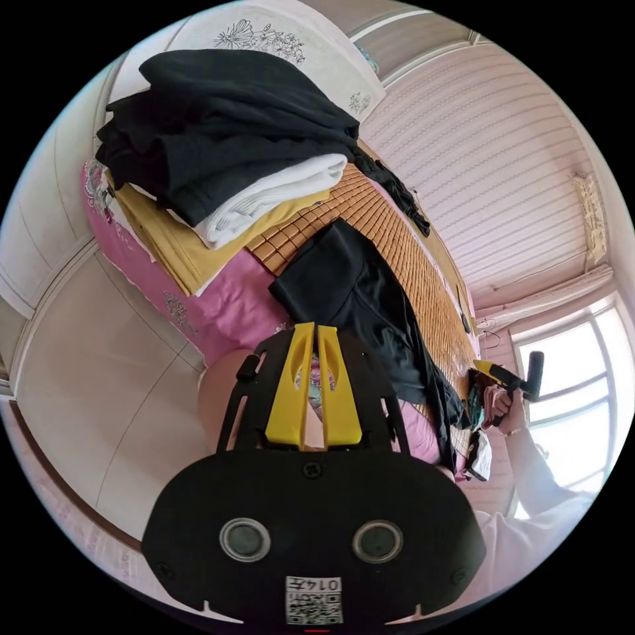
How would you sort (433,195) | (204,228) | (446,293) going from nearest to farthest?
(204,228) < (446,293) < (433,195)

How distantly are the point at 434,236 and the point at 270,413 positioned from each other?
195.6 cm

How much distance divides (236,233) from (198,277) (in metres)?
0.066

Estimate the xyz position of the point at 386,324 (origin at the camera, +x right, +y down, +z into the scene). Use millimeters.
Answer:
(158, -1, 426)

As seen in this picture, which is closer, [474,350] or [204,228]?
[204,228]

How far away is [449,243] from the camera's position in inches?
67.21

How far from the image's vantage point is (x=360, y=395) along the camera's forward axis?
0.248ft

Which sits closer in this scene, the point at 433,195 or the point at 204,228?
the point at 204,228

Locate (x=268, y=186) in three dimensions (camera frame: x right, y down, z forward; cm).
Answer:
(-5.3, -13.9, 15.4)

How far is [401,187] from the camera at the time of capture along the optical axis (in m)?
0.967

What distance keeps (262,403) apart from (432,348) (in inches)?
28.16

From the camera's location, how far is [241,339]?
259mm

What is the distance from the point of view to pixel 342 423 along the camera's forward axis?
0.065 metres

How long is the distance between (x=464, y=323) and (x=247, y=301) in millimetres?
1462

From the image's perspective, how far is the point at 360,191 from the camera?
2.125 feet

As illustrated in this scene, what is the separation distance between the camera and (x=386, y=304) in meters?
0.448

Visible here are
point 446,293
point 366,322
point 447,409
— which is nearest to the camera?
point 366,322

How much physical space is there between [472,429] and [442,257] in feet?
4.366

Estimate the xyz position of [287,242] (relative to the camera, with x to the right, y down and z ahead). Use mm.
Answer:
(-62, -155, 327)

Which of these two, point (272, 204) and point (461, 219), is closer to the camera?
point (272, 204)

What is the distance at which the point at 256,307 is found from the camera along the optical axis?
268 millimetres

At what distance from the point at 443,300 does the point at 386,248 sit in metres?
0.577

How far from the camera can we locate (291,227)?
1.133ft
